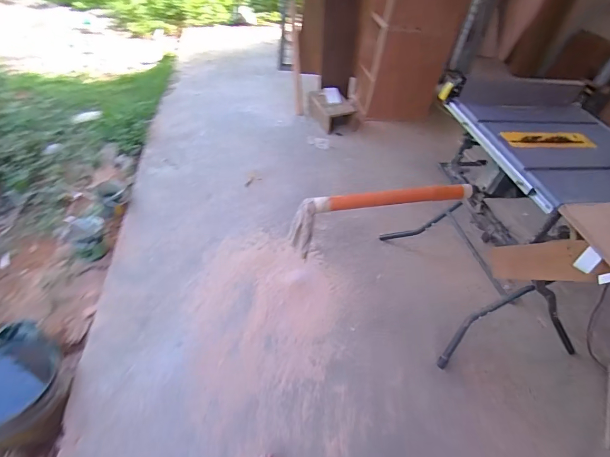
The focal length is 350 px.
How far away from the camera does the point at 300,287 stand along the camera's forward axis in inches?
70.72

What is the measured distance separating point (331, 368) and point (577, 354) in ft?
3.996

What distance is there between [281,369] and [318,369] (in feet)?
0.510

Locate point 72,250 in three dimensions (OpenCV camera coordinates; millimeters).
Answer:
(-1265, 119, 1912)

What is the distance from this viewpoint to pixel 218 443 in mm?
1285

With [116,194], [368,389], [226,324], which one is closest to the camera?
[368,389]

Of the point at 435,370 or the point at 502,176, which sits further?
the point at 435,370

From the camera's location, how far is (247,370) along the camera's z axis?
1457 mm

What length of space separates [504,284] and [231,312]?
1.474m

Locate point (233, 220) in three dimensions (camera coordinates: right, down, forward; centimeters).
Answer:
(-42.8, -4.5, 211.2)

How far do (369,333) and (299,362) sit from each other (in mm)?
366

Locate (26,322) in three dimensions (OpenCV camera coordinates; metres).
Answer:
(-1.229, 0.416, 1.552)

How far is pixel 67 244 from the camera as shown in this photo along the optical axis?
6.297 feet

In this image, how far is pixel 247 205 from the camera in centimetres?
221.3

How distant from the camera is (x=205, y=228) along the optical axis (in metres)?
2.075

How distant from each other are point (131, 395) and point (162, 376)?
122 mm

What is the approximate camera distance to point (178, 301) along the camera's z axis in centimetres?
169.0

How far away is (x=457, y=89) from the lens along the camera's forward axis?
1.500 metres

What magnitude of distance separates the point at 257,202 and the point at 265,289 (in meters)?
0.676

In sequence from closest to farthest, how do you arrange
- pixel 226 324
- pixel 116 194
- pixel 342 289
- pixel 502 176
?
pixel 502 176
pixel 226 324
pixel 342 289
pixel 116 194

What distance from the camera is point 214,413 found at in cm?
135.7

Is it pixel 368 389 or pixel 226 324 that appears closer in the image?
pixel 368 389
